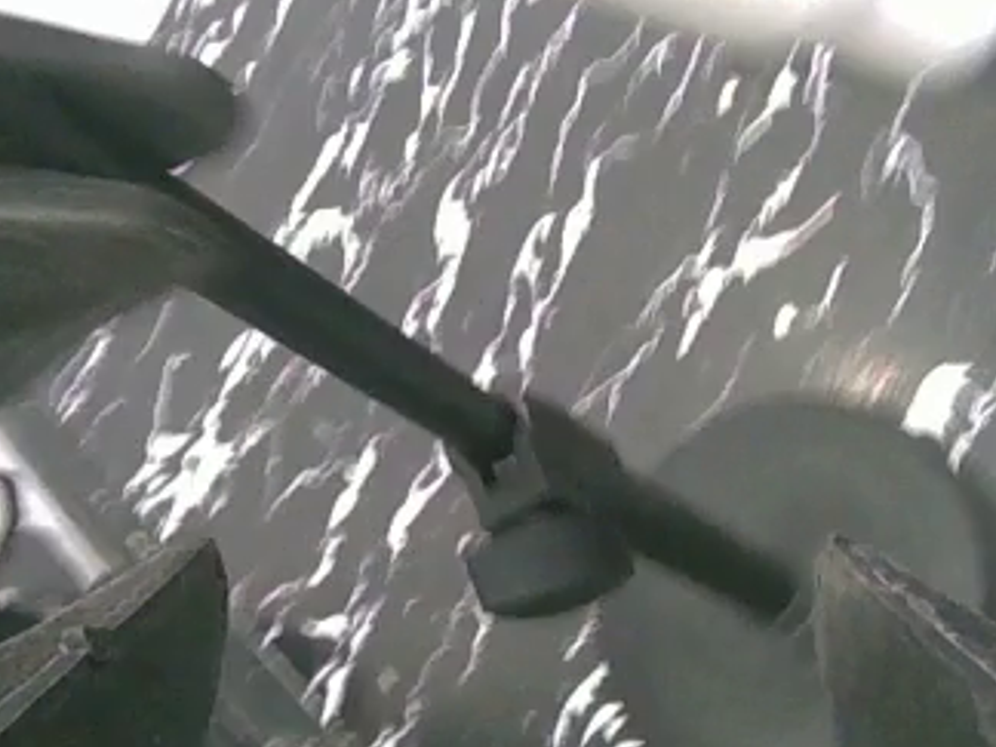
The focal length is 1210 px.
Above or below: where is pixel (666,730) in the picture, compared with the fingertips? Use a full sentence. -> In the picture, pixel (666,730) is below the fingertips.
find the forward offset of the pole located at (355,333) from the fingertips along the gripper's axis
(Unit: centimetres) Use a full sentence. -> Counting only the direction the gripper points, the pole located at (355,333) is ahead of the jaw tips by 4.4 cm.
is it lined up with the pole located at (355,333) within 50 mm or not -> yes
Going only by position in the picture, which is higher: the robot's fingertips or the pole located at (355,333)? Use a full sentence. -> In the picture, the pole located at (355,333) appears higher than the robot's fingertips.
